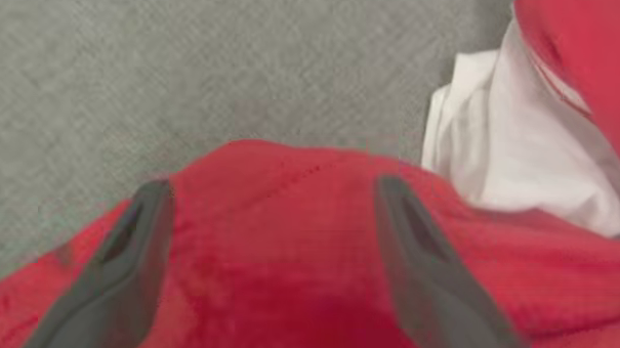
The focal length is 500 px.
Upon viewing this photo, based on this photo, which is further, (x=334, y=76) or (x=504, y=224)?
(x=334, y=76)

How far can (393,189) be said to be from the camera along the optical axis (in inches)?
3.87

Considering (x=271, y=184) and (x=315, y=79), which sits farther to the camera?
(x=315, y=79)

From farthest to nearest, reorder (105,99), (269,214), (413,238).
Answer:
(105,99), (269,214), (413,238)

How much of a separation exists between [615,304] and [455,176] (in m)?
0.06

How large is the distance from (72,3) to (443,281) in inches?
6.36

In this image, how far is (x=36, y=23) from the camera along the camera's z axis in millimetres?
172

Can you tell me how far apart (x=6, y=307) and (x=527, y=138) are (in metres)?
0.16

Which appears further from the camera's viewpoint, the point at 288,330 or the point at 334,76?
the point at 334,76

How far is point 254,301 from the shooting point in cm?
13.5

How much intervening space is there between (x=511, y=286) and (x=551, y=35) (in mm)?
74

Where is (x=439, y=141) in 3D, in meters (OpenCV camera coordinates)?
(0.043, -0.011, 0.170)

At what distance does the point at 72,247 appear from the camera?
0.15m

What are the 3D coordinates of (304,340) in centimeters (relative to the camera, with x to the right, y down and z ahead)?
(-0.2, 4.4, 13.6)

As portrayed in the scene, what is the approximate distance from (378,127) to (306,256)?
0.199ft

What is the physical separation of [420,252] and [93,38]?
0.463 feet

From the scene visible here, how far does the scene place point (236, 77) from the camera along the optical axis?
0.17 meters

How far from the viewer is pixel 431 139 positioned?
17.2 cm

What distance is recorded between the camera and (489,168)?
14.5 cm

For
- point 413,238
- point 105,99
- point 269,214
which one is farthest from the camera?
point 105,99

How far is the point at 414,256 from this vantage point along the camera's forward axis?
84 mm

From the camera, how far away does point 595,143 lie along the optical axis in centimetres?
15.0

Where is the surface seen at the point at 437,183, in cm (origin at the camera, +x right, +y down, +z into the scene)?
(3.7, 0.3, 14.9)
